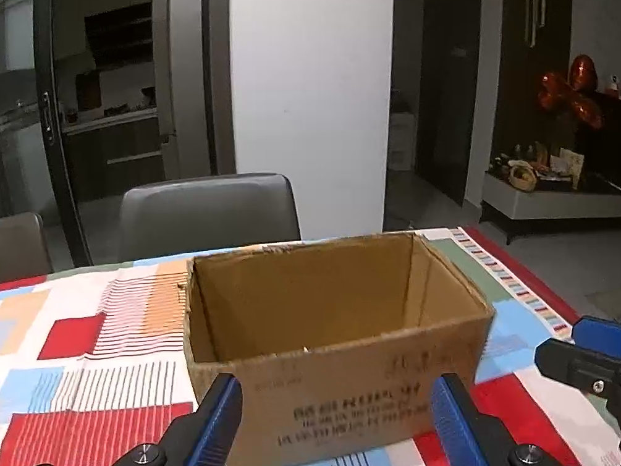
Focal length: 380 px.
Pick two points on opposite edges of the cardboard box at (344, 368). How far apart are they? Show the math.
Real size ≈ 19.9 cm
Edges: (323, 243), (359, 450)
Size in pixels = √((359 − 323)² + (450 − 243)²) = 210 px
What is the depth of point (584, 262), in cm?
216.4
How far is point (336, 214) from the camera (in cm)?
154.7
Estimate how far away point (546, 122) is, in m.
2.263
